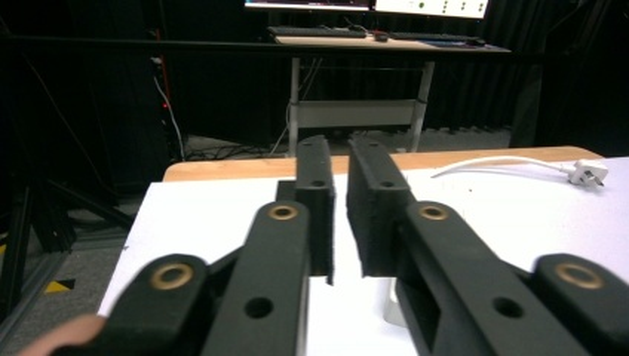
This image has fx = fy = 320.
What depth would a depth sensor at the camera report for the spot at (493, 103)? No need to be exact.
2.4 metres
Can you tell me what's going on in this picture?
A black two-fingered gripper reaches over a white-topped table with a white cable on it, while a desk with monitors and keyboards stands against dark curtains behind.
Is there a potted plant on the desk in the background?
No, none is visible.
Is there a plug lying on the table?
Yes, a white plug with a cord is lying on the right side of the table.
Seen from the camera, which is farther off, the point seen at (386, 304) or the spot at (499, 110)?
the spot at (499, 110)
